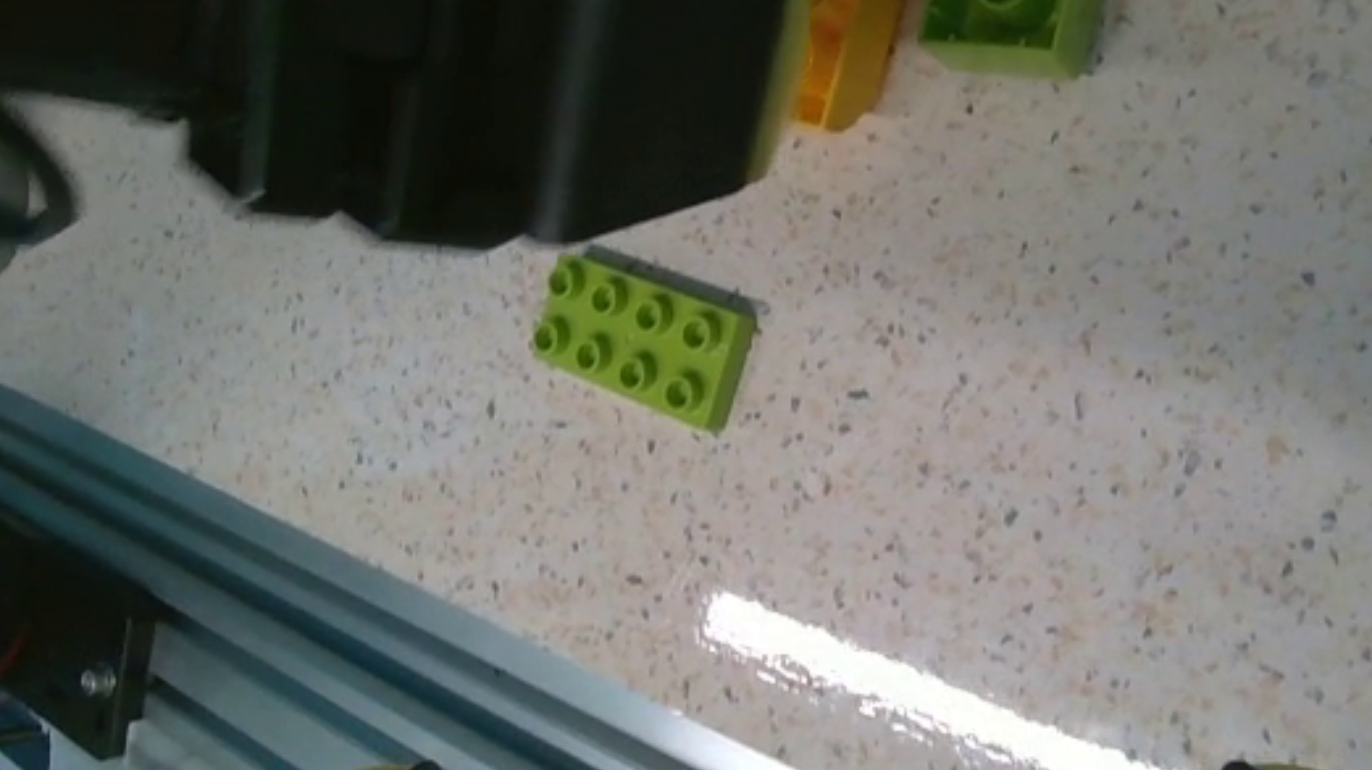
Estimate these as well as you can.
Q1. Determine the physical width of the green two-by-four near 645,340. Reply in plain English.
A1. From the image, the width of the green two-by-four near 645,340 is estimated at 30 mm.

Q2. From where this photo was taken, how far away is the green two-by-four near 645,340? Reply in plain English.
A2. Looking through the camera, the green two-by-four near 645,340 is about 273 mm away.

